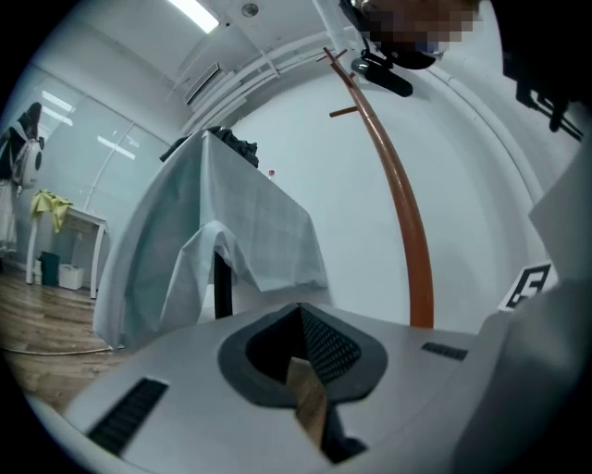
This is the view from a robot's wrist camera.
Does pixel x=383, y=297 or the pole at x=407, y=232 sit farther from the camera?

pixel x=383, y=297

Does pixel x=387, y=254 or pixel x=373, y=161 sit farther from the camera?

pixel x=373, y=161

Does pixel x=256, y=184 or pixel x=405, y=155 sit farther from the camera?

pixel x=405, y=155

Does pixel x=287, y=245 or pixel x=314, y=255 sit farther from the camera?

pixel x=314, y=255

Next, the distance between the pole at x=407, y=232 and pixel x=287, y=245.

~389 mm

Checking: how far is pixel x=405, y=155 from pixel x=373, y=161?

~183 mm

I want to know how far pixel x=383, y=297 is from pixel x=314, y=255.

~359 mm

